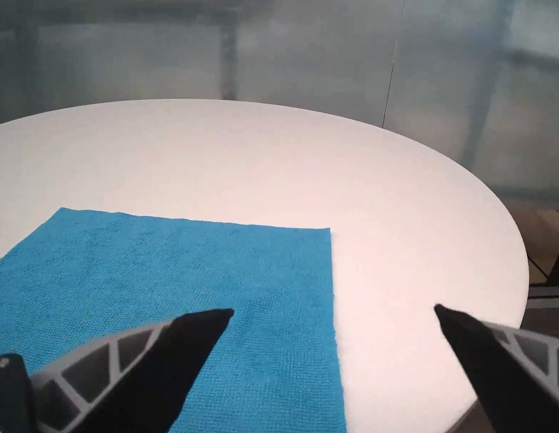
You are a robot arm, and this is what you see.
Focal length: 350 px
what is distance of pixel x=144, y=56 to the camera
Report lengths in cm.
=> 94.9 centimeters
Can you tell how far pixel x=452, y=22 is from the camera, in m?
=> 0.844 meters
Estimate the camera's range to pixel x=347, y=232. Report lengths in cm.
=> 34.6 centimeters
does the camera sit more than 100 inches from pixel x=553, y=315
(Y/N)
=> N
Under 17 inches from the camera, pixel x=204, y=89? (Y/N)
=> N
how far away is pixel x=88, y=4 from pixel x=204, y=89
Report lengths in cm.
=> 38.5 centimeters
